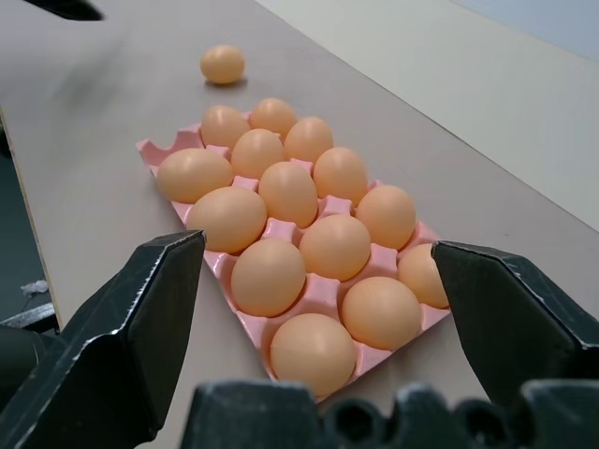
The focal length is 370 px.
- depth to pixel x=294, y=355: 0.172 meters
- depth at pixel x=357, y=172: 0.260 meters
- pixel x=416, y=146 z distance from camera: 0.363 meters
